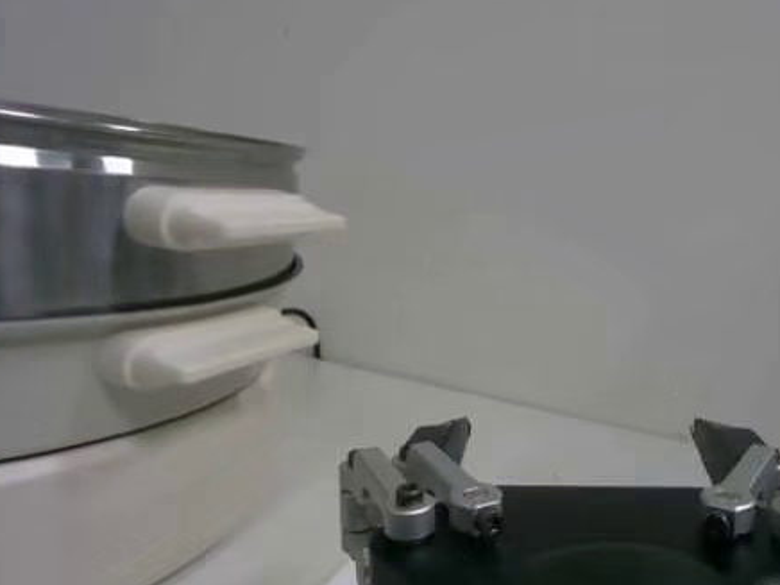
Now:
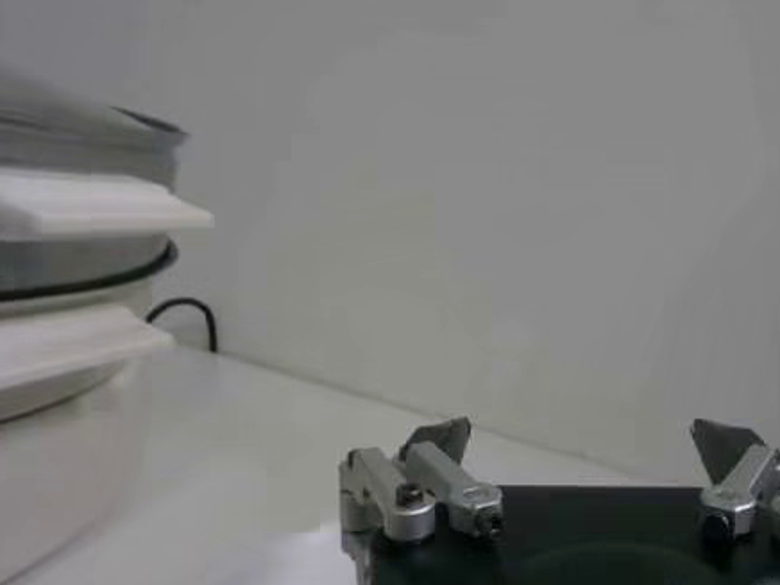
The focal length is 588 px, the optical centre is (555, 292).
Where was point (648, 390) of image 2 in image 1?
[742, 371]
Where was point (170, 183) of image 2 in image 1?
[301, 194]
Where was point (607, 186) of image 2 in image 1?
[688, 171]
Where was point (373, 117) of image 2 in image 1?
[454, 124]
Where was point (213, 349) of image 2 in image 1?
[317, 356]
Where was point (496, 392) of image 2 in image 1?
[589, 382]
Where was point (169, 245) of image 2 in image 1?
[295, 255]
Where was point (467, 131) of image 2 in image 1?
[546, 129]
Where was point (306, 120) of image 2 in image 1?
[391, 133]
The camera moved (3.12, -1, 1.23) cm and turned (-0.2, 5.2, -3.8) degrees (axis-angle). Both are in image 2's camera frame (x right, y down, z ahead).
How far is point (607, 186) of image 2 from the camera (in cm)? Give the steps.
In image 1: (688, 171)
Lens distortion: small
Without the rotation = (688, 171) rotated by (0.2, -5.2, 3.8) degrees = (641, 178)
Parallax in x = 641 - 607 = 34 px
Pixels from centre = 641 - 555 = 86 px
Depth = (focal length * move right - pixels from centre * move ahead) / parallax = (588 * 3.12 - 86 * 1.23) / 34 = (1834.56 - 105.78) / 34 = 1728.78 / 34 = 50.8 cm
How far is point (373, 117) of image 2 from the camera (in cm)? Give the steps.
In image 1: (454, 124)
Lens distortion: small
Without the rotation = (454, 124) rotated by (0.2, -5.2, 3.8) degrees = (410, 110)
Parallax in x = 410 - 373 = 37 px
Pixels from centre = 410 - 555 = -145 px
Depth = (focal length * move right - pixels from centre * move ahead) / parallax = (588 * 3.12 - (-145) * 1.23) / 37 = (1834.56 - (-178.35)) / 37 = 2012.91 / 37 = 54.4 cm
